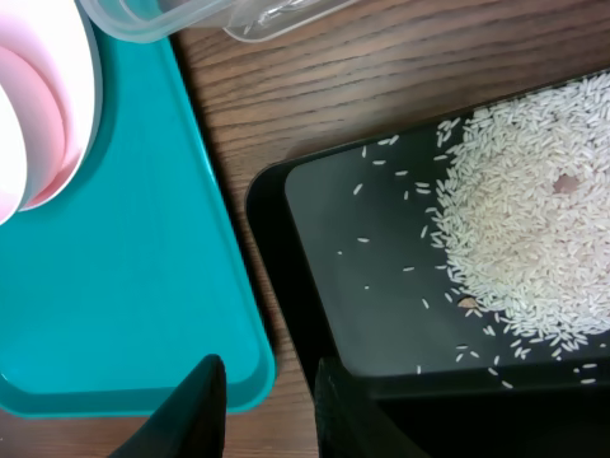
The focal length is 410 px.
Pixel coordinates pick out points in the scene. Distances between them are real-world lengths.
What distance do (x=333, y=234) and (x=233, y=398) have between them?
147 millimetres

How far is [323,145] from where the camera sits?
0.759ft

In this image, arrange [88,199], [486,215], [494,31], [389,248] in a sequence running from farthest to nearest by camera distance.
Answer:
[88,199]
[389,248]
[486,215]
[494,31]

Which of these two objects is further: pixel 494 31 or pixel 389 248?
pixel 389 248

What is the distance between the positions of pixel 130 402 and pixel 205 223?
0.175 metres

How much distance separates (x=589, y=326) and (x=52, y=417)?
0.436 metres

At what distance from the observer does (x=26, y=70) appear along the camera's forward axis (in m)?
0.226

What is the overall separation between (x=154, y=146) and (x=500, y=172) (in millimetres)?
195

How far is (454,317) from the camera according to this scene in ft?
0.812

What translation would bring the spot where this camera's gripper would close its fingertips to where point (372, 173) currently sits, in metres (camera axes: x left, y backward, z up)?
(-0.045, -0.133, 0.064)

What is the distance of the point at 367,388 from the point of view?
0.915ft

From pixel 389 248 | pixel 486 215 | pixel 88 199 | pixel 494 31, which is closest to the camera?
pixel 494 31

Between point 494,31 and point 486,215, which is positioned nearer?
point 494,31

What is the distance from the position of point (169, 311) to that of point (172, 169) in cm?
10.6

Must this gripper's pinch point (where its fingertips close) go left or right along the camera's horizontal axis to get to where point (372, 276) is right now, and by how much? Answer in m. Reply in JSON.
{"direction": "right", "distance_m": 0.048}

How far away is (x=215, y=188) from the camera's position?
0.781ft

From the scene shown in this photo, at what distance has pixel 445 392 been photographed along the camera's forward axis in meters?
0.266

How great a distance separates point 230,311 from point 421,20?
8.08 inches

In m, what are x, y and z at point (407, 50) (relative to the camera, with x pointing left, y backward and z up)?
(-0.050, -0.207, 0.088)

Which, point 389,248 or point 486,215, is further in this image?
point 389,248

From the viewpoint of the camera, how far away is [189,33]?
22.4 cm

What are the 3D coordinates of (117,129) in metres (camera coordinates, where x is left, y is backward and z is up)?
(0.118, -0.250, 0.063)

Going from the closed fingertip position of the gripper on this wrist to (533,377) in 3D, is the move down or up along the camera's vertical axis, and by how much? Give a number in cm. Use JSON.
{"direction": "down", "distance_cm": 5.2}

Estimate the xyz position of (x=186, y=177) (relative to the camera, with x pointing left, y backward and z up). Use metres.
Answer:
(0.075, -0.253, 0.032)

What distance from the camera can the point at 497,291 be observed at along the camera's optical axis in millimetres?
236

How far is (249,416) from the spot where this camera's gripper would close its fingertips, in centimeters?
24.8

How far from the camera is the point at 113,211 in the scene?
27.3cm
